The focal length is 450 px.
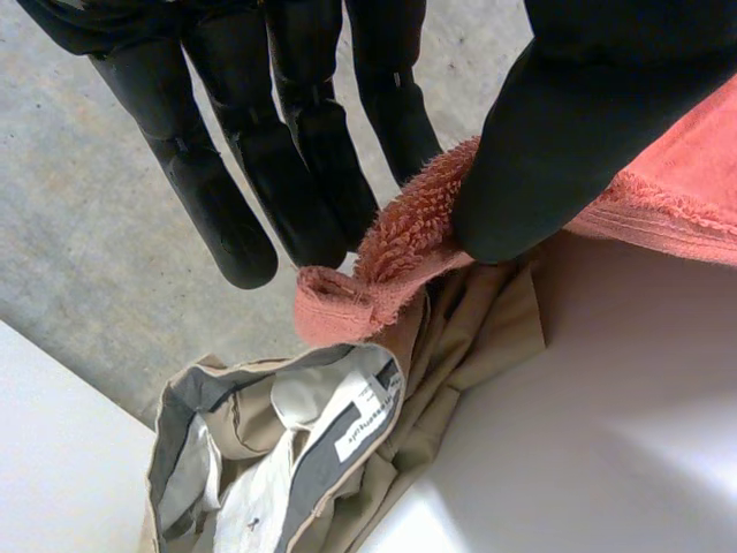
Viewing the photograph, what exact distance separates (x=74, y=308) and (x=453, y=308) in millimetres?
522

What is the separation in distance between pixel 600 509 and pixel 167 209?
579 millimetres

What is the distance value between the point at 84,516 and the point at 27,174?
0.410 m

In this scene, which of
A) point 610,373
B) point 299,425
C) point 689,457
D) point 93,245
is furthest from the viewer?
point 93,245

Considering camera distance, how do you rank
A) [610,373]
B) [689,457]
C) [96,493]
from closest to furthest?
[689,457] < [610,373] < [96,493]

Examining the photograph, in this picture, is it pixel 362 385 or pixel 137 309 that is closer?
pixel 362 385

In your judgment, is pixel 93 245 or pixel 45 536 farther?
pixel 93 245

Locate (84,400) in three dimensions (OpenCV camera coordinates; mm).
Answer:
(-354, 149, 557)

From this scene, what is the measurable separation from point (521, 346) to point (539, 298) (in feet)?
0.164

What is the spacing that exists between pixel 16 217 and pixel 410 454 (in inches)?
22.56

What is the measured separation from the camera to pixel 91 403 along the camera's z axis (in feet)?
1.851

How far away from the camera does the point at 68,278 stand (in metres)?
0.582

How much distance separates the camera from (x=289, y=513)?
274 mm

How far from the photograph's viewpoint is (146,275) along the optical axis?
602mm

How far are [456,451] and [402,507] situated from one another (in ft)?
0.160

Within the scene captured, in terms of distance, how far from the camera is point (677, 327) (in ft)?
0.737

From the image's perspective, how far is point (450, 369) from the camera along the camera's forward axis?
0.304 m

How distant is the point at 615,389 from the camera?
227 mm

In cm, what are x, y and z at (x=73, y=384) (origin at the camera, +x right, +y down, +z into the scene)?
(-37.6, 13.2, 56.8)

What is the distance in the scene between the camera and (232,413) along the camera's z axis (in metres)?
0.426

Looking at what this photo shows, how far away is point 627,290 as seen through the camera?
26.7 centimetres

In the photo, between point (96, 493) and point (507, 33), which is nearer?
point (96, 493)

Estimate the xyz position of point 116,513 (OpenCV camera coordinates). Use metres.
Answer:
(-0.259, 0.238, 0.458)
